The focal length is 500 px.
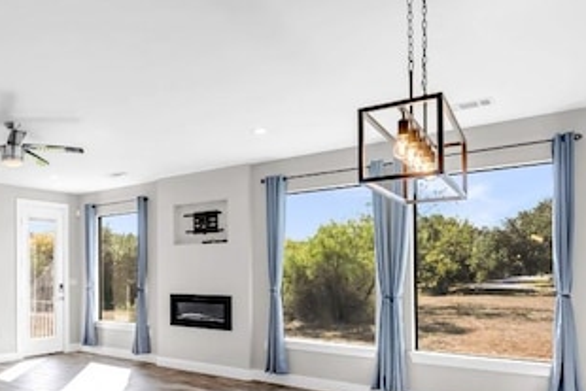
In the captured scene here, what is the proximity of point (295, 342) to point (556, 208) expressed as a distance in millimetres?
2959

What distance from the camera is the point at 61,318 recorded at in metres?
7.75

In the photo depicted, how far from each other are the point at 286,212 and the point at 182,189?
1680 millimetres

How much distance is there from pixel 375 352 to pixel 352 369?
34 centimetres

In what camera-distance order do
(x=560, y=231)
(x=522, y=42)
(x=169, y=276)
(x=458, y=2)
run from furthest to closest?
1. (x=169, y=276)
2. (x=560, y=231)
3. (x=522, y=42)
4. (x=458, y=2)

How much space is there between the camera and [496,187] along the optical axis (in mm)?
5603

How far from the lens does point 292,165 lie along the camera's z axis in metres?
6.56

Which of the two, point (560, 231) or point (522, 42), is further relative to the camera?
point (560, 231)

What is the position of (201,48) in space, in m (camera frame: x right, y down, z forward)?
(-0.61, -0.91, 3.27)

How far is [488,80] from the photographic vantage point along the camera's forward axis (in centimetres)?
433

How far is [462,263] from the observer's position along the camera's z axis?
18.6ft

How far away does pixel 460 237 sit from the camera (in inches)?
224

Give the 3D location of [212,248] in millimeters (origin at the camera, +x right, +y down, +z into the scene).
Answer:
(-1147, 745, 6891)

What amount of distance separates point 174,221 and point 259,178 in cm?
152

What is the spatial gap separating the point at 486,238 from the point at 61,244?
6.27 metres

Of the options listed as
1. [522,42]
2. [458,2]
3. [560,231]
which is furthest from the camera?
[560,231]

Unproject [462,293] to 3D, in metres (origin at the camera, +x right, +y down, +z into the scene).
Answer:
(1.65, 1.06, 5.61)

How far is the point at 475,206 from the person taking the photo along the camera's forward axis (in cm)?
566

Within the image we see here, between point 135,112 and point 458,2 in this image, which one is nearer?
point 458,2

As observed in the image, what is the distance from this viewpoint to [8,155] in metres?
4.24

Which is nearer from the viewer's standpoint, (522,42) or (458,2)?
(458,2)

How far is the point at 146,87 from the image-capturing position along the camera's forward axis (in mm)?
3808

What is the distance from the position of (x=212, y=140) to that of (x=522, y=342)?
365 centimetres
